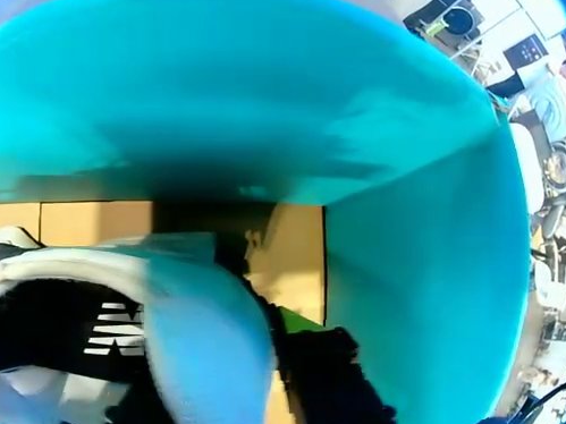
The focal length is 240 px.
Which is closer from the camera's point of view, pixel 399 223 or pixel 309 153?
pixel 309 153

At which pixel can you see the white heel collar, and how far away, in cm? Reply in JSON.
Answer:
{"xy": [69, 264], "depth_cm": 5.3}

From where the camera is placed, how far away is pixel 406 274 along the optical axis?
95mm

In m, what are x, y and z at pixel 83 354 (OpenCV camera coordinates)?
(-0.095, 0.071, 0.071)

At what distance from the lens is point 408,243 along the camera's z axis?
0.095 meters

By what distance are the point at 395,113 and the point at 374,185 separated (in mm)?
67

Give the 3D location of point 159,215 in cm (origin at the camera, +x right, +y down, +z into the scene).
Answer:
(-7.8, 0.2, 13.7)

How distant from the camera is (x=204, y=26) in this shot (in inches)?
1.08

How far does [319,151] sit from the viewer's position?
3.11 inches

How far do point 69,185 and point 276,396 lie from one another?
0.647 feet

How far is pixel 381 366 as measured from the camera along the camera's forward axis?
0.099 m

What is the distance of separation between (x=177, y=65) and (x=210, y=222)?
0.120 m

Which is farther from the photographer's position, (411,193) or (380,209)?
(380,209)

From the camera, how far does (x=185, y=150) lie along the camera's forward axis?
72 mm

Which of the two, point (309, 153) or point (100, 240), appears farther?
point (100, 240)

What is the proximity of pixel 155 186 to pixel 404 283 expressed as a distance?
0.127 meters

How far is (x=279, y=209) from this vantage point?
0.163 m

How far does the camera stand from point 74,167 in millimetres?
69
